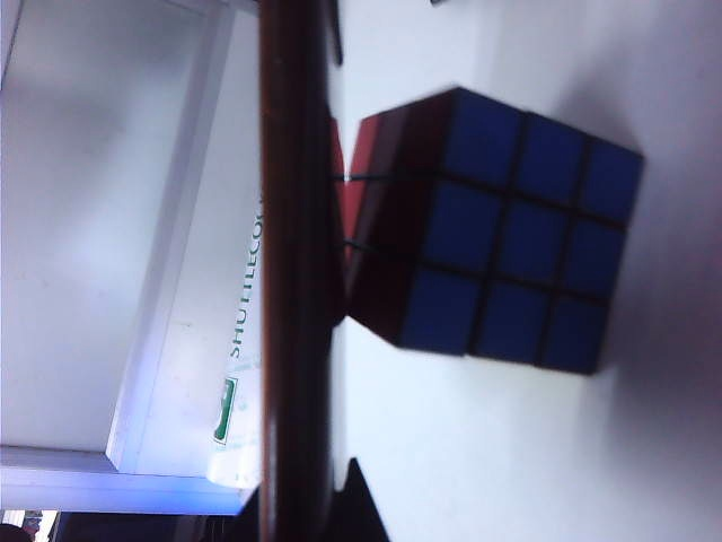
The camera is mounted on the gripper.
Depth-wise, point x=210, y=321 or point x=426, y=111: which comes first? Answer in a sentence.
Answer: I'd say point x=426, y=111.
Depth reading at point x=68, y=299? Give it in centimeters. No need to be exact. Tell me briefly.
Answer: 58 centimetres.
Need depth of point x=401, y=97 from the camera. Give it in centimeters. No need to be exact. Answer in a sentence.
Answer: It's about 28 centimetres away.
